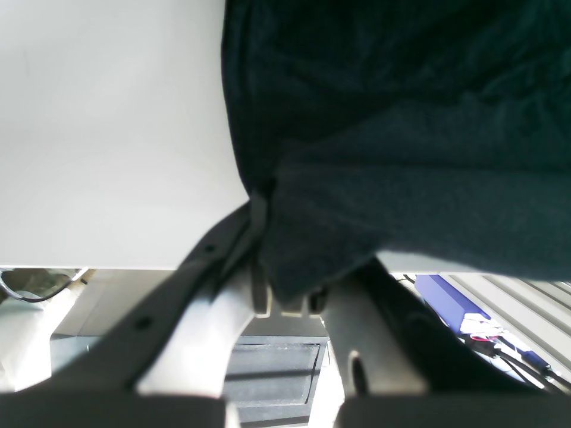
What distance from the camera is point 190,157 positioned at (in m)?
0.175

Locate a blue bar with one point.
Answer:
(445, 301)

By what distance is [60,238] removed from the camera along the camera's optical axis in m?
0.177

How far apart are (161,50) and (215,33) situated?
0.027 meters

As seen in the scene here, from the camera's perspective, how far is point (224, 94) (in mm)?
157

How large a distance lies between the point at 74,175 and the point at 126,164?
0.027m

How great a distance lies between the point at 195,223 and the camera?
185 millimetres

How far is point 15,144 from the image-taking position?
0.161 m

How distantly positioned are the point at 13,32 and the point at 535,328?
0.500 metres

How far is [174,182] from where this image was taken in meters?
0.178

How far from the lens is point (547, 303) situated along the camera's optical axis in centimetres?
34.9

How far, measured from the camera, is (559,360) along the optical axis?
329 mm

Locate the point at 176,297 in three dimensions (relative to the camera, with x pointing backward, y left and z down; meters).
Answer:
(-0.069, 0.023, 0.018)

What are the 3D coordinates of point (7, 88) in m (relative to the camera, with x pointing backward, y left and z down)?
(-0.153, 0.132, -0.060)

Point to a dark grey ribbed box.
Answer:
[275,371]

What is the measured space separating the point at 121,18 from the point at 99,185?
8.2cm
